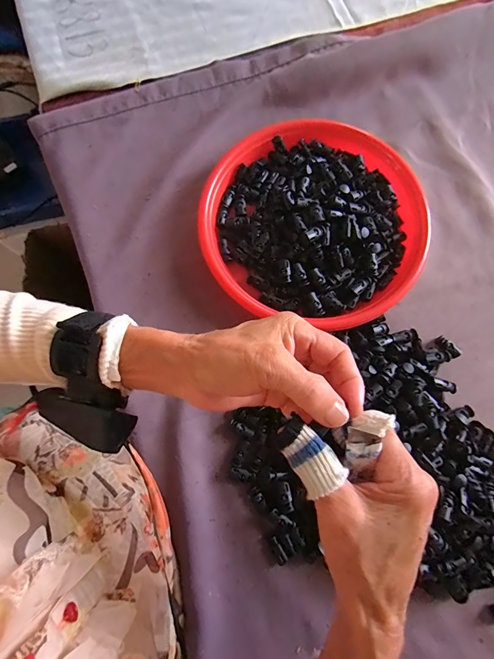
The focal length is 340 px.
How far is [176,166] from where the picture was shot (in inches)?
16.69

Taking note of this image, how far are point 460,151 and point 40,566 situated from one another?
58.3 cm

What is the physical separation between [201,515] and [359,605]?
0.195 metres

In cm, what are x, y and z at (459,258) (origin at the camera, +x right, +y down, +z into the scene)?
(25.1, -8.4, 39.5)

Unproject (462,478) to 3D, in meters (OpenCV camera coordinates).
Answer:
(0.201, 0.139, 0.313)

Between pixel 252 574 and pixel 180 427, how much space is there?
0.517 feet

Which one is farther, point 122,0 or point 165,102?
point 122,0

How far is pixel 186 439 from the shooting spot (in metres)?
0.348

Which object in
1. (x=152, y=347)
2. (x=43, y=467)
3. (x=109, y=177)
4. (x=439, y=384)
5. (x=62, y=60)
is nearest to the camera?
(x=152, y=347)

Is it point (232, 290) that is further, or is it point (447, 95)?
point (447, 95)

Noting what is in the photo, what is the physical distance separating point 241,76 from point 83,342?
1.410 ft

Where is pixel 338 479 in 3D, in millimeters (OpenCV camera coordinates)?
(50, 82, 183)

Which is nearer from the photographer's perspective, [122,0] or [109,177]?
[109,177]

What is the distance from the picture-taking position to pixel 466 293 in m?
0.388

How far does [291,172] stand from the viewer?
0.407 metres

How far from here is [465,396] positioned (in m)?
0.359

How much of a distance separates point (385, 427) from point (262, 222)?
10.92 inches

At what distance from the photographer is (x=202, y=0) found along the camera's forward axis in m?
0.491

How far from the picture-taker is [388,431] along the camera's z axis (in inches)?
7.75

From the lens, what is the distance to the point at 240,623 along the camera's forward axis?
31.6 cm

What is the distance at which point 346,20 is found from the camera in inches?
18.82

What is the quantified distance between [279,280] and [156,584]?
11.92 inches

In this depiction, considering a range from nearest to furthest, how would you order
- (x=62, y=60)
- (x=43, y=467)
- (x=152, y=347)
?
(x=152, y=347) < (x=43, y=467) < (x=62, y=60)
